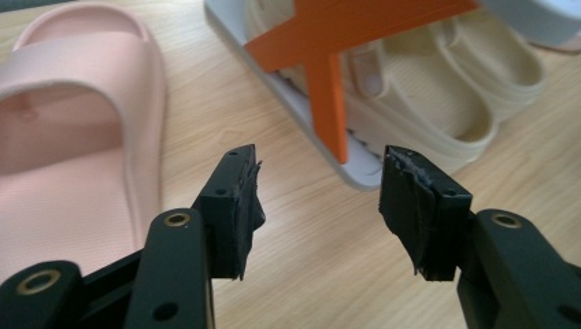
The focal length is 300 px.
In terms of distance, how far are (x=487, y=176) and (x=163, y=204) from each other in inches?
11.56

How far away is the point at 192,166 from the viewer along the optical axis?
231mm

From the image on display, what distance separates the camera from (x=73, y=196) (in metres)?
0.202

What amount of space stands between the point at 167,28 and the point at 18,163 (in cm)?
17.0

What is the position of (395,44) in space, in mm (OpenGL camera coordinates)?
(86, 98, -242)

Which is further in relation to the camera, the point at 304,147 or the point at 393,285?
the point at 304,147

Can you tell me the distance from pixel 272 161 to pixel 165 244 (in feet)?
0.610

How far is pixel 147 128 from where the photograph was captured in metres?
0.213

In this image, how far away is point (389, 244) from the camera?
0.237 m

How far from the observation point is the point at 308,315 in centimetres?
20.2

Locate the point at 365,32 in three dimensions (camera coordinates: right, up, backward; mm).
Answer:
(42, 74, -165)

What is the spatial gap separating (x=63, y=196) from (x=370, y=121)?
228mm

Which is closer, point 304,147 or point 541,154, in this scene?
point 304,147

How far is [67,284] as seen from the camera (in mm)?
53

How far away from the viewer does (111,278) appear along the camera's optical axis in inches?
2.56

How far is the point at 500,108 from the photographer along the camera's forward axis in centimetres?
26.8

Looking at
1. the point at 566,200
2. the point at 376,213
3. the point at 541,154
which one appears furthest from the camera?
the point at 541,154

